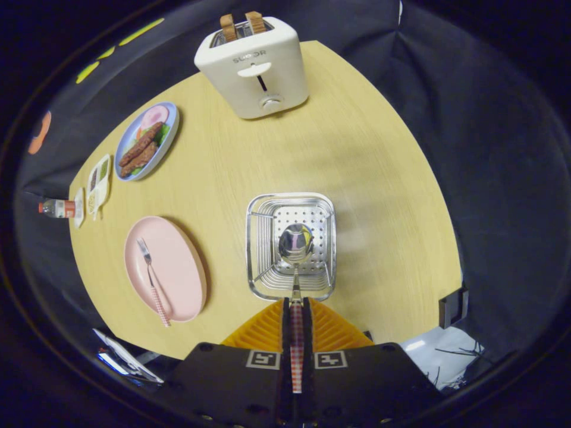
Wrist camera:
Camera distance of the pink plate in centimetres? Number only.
27.7

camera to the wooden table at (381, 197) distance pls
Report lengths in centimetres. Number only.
24.3

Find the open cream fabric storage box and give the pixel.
no open cream fabric storage box in this image

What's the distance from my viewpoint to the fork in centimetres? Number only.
28.4

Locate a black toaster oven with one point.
no black toaster oven in this image

